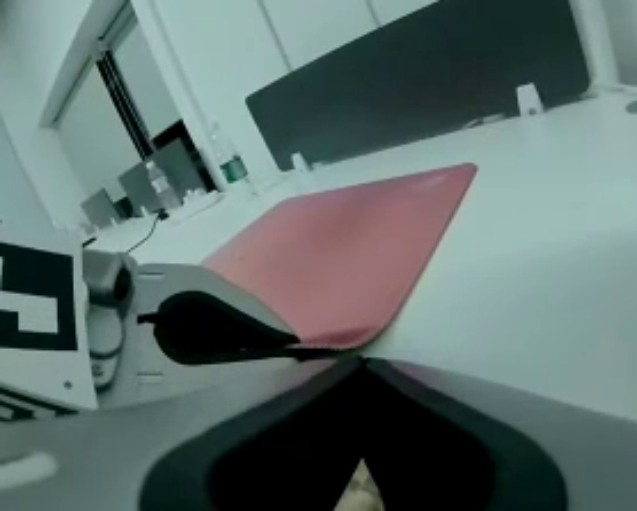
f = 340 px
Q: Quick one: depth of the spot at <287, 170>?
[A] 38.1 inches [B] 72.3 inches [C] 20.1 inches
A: [A]
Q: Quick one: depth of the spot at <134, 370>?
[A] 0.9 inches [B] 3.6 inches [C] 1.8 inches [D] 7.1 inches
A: [D]
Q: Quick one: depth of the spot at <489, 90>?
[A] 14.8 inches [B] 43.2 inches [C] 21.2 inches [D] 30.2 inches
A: [C]
